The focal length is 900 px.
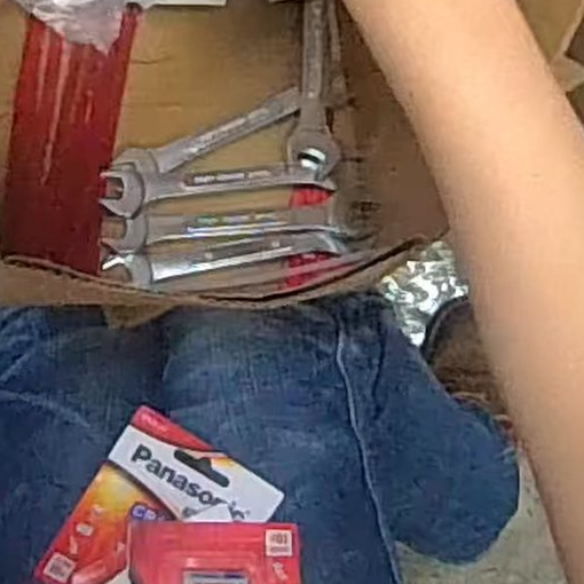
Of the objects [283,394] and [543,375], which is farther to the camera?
[283,394]

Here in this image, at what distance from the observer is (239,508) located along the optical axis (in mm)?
482

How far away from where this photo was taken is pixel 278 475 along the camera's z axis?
49.1 centimetres

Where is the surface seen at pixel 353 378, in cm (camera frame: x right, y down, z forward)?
(3.5, 5.0, 52.2)

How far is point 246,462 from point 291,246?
0.121 meters

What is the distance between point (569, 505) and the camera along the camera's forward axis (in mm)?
308

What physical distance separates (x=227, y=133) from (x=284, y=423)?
159 mm

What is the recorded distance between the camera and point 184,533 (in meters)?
0.477

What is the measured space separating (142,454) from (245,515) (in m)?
0.066

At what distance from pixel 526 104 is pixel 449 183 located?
3.5cm

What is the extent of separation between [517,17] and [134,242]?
21.3 cm

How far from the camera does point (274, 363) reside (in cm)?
49.9

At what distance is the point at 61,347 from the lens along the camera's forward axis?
49.5 centimetres

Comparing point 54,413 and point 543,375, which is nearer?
point 543,375

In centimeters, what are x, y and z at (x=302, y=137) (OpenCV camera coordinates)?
(0.5, -7.9, 47.7)

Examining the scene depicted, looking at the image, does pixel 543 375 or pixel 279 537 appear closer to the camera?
pixel 543 375

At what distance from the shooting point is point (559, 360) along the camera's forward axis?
307mm

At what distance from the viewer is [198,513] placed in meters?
0.479

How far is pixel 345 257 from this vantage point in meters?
0.473

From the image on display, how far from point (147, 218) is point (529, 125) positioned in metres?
0.209

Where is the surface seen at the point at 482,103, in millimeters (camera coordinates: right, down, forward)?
(63, -62, 314)
